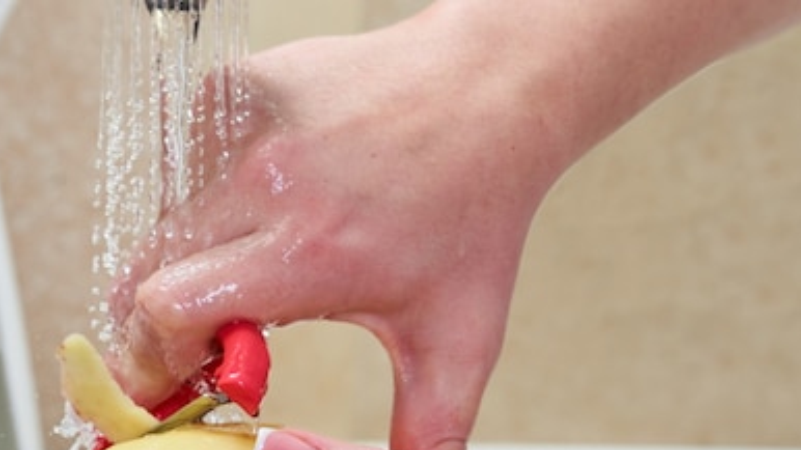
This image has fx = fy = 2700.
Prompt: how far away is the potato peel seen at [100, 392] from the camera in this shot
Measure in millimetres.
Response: 750 millimetres.

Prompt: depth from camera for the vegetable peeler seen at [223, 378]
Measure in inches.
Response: 30.3 inches.

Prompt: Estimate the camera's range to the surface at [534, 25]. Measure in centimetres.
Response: 86.1 centimetres.

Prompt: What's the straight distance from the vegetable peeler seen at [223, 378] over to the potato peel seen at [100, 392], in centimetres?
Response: 3.9 centimetres.

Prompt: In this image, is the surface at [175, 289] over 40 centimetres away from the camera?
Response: Yes.

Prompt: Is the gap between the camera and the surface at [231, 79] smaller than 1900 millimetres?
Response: Yes.

